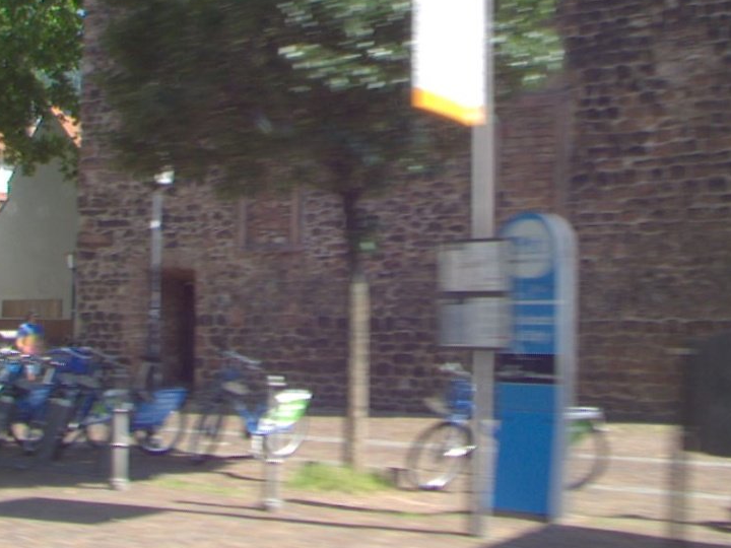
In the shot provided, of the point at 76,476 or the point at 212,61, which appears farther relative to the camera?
the point at 212,61

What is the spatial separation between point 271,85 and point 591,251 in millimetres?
9255

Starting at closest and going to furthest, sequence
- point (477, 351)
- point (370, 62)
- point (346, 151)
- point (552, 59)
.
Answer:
1. point (477, 351)
2. point (370, 62)
3. point (346, 151)
4. point (552, 59)

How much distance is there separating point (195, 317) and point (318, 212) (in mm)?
4734

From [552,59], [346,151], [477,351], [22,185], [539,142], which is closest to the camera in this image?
[477,351]

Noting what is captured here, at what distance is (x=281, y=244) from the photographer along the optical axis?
1828 cm

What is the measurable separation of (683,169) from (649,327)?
2.35m

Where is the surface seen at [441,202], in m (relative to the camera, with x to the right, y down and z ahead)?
(1.29, -1.17, 16.96)

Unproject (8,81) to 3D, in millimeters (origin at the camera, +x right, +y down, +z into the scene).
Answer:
(-14336, -7408, 40201)

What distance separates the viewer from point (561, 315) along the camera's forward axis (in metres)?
6.84

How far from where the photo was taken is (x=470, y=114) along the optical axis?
606 cm

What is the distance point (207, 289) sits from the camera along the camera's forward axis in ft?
62.2

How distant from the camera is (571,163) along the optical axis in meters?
16.0

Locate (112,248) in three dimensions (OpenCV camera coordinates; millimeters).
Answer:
(-5099, -500, 20079)

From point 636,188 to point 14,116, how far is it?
3140cm

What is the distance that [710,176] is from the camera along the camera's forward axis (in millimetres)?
15043

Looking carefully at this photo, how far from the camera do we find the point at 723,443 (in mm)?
5247

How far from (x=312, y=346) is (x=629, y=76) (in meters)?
6.99

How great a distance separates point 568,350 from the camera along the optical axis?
681 centimetres

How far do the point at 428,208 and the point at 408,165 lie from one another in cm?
889

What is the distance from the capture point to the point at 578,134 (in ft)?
52.6

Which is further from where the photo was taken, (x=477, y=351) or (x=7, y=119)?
(x=7, y=119)

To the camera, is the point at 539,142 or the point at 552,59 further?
the point at 539,142
